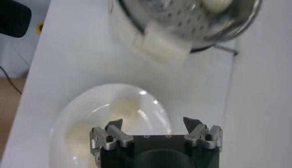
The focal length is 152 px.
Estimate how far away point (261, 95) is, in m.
0.421
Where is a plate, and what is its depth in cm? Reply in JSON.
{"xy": [64, 119], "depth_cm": 34.6}
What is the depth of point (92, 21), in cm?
38.8
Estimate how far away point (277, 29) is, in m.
0.426
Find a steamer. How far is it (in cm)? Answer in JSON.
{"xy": [182, 22], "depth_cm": 31.4}
